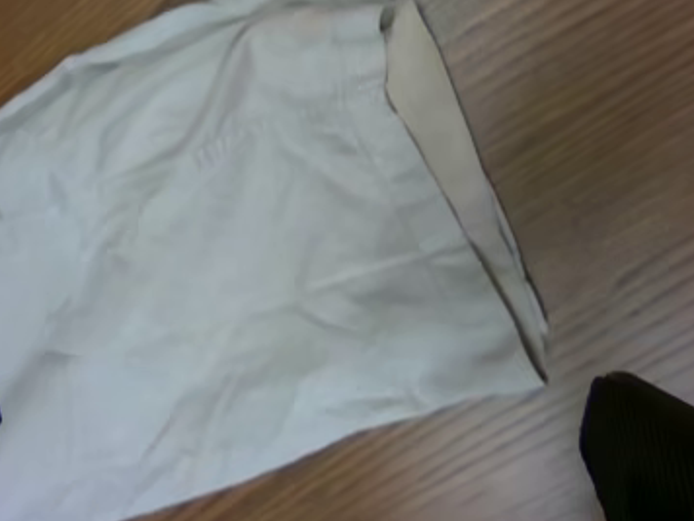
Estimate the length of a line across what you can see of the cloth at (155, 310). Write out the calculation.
Physical size ≈ 28.7 cm
Edge pixels: (59, 67), (225, 484)
Apparent size = √((225 - 59)² + (484 - 67)²) = 449 px
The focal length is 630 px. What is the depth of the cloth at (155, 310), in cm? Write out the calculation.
Depth = focal length × physical size / apparent size = 630 × 28.7 / 449 = 40.3 cm
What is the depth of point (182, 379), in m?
0.396
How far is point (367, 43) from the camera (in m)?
0.358
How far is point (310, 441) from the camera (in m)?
0.385
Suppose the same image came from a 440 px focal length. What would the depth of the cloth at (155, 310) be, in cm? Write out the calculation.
Depth = focal length × physical size / apparent size = 440 × 28.7 / 449 = 28.1 cm
